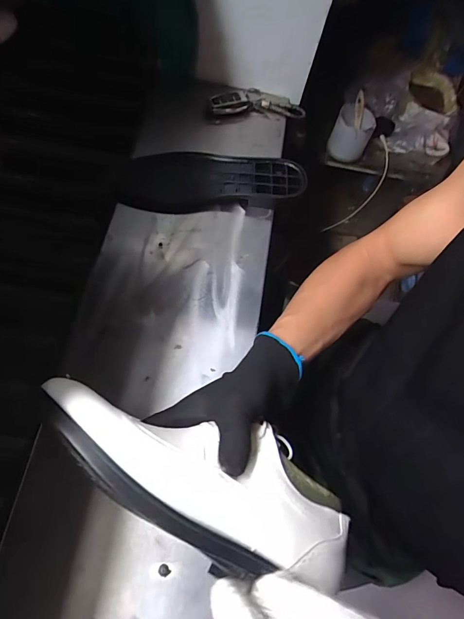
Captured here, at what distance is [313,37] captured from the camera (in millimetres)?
583

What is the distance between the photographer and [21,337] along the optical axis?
0.509 meters

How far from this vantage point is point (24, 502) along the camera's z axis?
0.402m

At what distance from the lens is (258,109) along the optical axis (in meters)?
0.658

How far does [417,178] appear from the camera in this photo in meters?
0.975

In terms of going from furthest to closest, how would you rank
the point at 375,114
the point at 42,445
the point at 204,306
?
the point at 375,114
the point at 204,306
the point at 42,445

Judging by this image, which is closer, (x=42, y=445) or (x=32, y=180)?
(x=42, y=445)

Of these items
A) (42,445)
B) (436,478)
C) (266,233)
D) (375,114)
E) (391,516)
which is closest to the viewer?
(436,478)

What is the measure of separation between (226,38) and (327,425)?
60.3 centimetres

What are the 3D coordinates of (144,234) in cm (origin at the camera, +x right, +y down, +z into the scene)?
(-12.5, -10.7, 53.7)

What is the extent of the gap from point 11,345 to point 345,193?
1.164m

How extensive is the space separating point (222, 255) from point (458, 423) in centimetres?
35.5

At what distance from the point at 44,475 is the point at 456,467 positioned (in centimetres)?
40.0

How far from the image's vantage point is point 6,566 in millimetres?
382

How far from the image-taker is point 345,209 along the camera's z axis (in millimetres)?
1396

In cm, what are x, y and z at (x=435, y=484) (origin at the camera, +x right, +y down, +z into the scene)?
(17.0, 14.7, 31.7)

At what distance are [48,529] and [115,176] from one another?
0.470m

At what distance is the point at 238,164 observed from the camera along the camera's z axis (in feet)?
1.917

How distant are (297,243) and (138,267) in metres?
0.670

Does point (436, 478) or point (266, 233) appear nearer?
point (436, 478)

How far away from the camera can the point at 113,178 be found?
57.9 cm

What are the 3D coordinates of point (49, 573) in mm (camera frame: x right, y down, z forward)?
(-187, 270, 387)

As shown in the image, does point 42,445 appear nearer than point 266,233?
Yes
